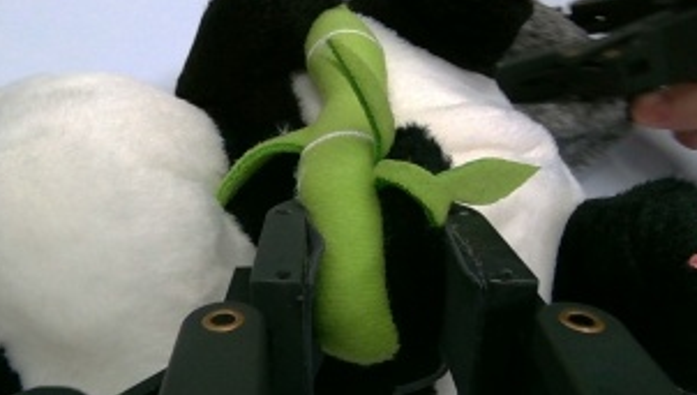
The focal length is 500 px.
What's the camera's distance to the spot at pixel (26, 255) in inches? 4.5
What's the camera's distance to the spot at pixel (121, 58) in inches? 9.9
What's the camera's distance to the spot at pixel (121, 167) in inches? 4.8
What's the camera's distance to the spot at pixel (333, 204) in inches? 3.8
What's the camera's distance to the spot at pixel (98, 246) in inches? 4.6
